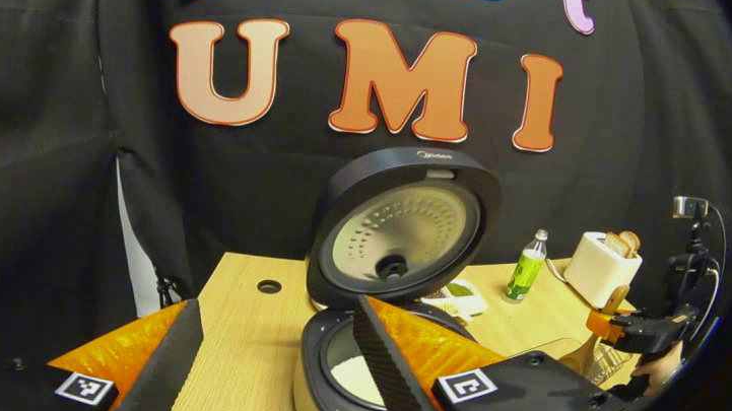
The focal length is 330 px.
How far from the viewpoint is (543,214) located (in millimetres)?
932

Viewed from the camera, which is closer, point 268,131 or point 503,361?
point 503,361

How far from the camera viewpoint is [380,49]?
2.358 ft

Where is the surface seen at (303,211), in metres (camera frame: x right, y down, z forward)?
(-0.166, 0.019, 0.847)

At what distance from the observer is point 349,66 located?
2.378 feet

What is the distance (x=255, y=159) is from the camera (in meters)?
0.788

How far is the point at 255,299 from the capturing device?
66.3 centimetres

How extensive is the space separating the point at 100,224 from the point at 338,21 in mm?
915

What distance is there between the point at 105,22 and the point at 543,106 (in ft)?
4.308

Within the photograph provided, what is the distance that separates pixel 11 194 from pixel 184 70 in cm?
56.8

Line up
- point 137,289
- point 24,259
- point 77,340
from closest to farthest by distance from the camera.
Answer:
1. point 24,259
2. point 77,340
3. point 137,289

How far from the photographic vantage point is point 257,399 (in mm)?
397

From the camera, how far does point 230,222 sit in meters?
0.861

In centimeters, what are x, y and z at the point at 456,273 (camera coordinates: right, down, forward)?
(13.1, 10.9, 44.0)

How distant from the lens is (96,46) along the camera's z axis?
1.865 feet

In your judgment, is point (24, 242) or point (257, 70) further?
point (257, 70)

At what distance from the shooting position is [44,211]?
449mm

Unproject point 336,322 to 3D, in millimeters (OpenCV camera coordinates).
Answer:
(-30, 177, 408)

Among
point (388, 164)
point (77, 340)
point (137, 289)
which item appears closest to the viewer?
point (388, 164)

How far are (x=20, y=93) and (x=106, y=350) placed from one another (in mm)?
728

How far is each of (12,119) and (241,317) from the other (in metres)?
0.684

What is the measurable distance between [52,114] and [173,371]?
2.576 ft

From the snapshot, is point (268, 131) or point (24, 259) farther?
point (268, 131)
